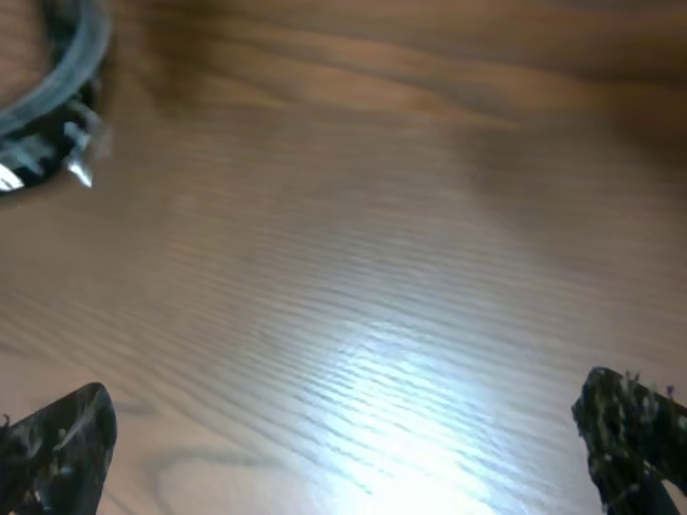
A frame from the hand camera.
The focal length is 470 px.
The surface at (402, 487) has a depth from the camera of 8.4 in.
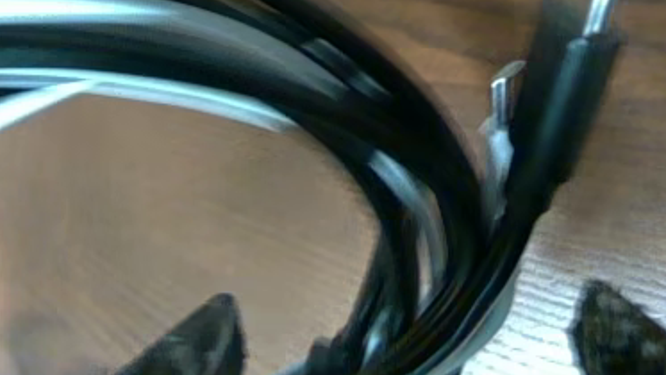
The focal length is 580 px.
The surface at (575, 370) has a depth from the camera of 7.3 in.
